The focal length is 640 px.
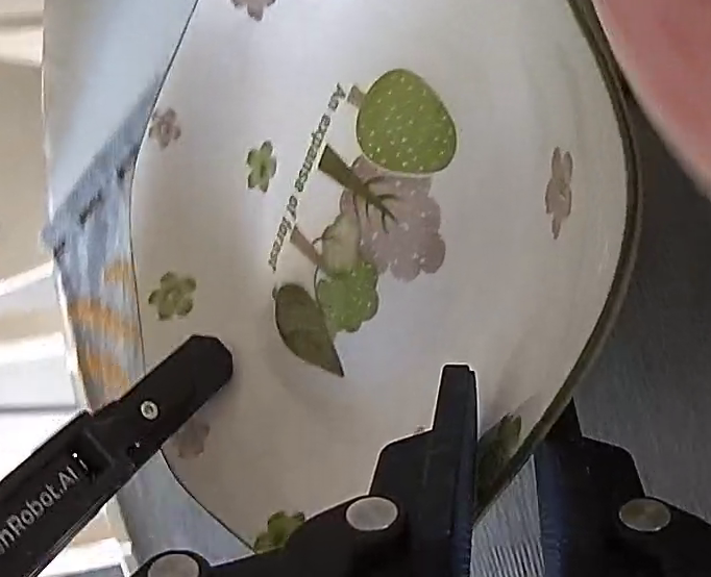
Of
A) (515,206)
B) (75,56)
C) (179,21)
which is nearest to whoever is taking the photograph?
(515,206)

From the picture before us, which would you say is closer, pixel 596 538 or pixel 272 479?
pixel 596 538

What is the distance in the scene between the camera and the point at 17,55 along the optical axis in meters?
0.555

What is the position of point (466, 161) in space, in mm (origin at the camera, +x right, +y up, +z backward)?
(22, 25, -126)

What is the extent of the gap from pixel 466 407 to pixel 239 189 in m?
0.106

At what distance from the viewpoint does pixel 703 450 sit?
103 millimetres

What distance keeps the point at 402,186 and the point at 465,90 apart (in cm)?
2.7

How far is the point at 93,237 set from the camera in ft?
0.925

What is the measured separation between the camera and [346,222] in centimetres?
15.3

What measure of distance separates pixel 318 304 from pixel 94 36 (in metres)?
0.252

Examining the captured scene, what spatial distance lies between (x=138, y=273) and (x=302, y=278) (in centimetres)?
6.6

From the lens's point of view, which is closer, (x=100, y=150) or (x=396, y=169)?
(x=396, y=169)

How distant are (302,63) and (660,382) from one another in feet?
0.369

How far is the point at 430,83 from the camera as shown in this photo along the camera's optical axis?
130mm

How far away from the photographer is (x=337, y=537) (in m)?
0.073

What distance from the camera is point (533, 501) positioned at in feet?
0.417

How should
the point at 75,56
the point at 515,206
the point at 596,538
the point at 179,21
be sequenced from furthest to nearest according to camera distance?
the point at 75,56
the point at 179,21
the point at 515,206
the point at 596,538

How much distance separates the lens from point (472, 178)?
0.125m

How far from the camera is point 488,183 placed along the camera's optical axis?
0.122 meters

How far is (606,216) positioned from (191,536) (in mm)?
196

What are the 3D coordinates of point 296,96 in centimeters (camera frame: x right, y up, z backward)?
(-1.6, 4.8, -16.0)

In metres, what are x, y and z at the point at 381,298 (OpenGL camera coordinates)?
(0.006, -0.002, -0.147)

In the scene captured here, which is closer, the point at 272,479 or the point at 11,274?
the point at 272,479
